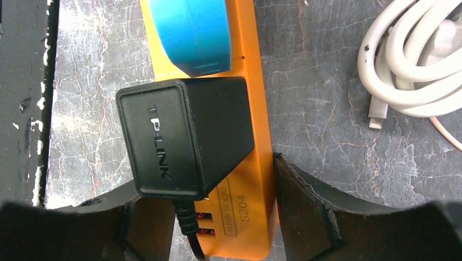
I need to know whether the black adapter is too wide for fingers that open to 0.014m. Is it?
A) Yes B) No
A) Yes
From where the camera sits, is the black adapter farther or closer than the orange power strip?
A) farther B) closer
B) closer
In this photo, would you say the orange power strip is down or up from the black adapter?
A) up B) down
B) down
